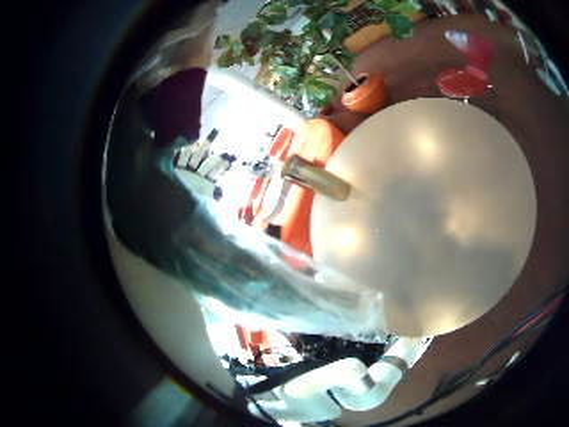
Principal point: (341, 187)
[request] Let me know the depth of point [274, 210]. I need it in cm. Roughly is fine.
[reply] 206 cm
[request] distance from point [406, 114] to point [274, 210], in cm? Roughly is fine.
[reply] 221 cm
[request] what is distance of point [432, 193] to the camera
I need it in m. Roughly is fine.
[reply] 0.34 m
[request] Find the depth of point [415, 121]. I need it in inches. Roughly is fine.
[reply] 18 in
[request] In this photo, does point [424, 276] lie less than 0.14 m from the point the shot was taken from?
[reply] no
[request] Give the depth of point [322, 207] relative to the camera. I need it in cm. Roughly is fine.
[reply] 68 cm
